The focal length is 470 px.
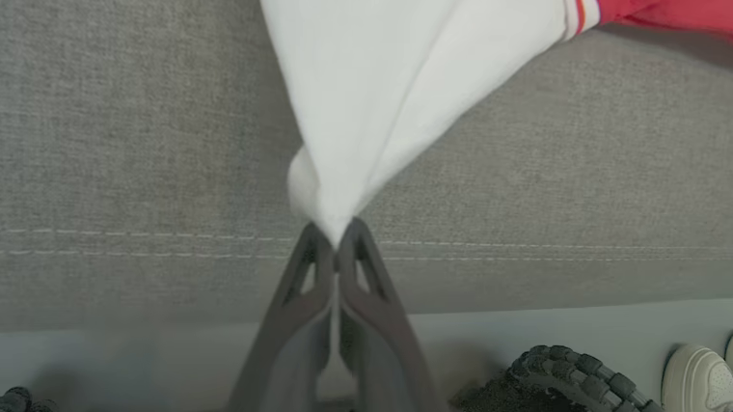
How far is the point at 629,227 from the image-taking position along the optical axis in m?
0.231

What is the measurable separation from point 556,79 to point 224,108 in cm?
13.5

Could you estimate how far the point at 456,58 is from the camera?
147mm

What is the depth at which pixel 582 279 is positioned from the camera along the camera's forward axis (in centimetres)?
22.9

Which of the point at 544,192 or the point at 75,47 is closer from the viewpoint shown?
the point at 75,47

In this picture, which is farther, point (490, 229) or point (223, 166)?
point (490, 229)

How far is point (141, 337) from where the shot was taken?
0.153 metres

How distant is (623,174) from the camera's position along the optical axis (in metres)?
0.223

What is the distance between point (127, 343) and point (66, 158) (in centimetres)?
6.8

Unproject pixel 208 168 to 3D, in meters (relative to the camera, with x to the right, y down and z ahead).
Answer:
(-0.049, -0.012, 0.141)

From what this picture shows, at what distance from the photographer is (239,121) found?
143mm

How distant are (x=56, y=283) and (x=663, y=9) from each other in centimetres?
25.7

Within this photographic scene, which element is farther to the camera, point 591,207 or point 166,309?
point 591,207

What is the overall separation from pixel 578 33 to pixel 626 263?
4.44 inches

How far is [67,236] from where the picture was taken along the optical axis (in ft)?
0.419

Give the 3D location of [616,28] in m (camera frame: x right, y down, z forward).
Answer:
(0.108, -0.077, 0.212)

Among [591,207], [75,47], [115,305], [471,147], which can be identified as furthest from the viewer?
[591,207]

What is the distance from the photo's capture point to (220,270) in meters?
0.153

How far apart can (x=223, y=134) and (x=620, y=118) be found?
0.575ft

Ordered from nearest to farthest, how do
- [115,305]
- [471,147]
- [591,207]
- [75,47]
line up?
[75,47] < [115,305] < [471,147] < [591,207]

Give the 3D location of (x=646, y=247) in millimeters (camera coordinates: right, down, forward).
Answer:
(136, 20, 240)

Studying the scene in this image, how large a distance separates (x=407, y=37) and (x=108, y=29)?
0.084 m

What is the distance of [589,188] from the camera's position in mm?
214
